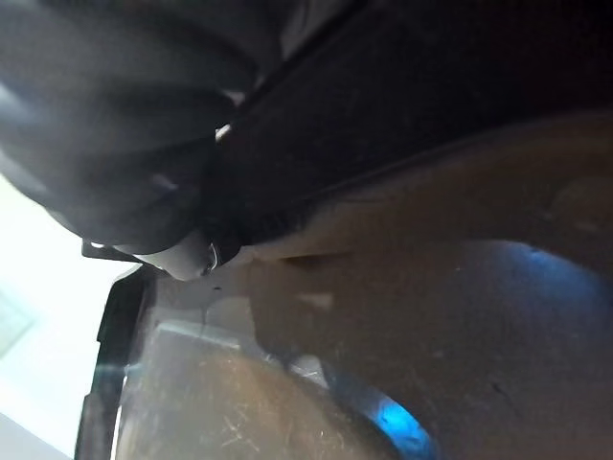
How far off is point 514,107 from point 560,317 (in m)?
0.05

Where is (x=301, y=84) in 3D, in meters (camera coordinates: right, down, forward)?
(0.002, -0.042, 0.080)

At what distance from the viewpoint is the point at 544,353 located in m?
0.06

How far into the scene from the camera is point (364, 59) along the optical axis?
7.4cm

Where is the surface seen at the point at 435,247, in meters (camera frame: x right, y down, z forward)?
(0.039, 0.001, 0.082)

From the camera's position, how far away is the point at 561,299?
64 millimetres

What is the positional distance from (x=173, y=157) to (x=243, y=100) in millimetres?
21

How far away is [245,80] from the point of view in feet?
0.20

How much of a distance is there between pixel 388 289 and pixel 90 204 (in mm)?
81

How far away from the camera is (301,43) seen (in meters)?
0.07

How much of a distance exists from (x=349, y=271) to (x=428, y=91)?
55 mm

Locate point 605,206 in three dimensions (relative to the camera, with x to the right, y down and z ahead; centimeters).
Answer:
(6.4, -0.8, 6.1)

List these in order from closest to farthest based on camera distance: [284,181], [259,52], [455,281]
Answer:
[259,52] → [455,281] → [284,181]

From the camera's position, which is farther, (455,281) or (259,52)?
(455,281)

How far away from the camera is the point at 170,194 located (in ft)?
0.26

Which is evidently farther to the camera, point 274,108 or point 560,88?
point 274,108

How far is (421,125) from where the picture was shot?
82mm

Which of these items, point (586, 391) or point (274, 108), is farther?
point (274, 108)

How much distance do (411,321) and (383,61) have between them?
0.07m

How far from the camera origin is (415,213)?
0.09 metres

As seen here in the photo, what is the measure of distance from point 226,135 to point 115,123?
0.06 m

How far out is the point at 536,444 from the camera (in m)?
0.06

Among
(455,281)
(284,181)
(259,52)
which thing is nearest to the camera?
(259,52)
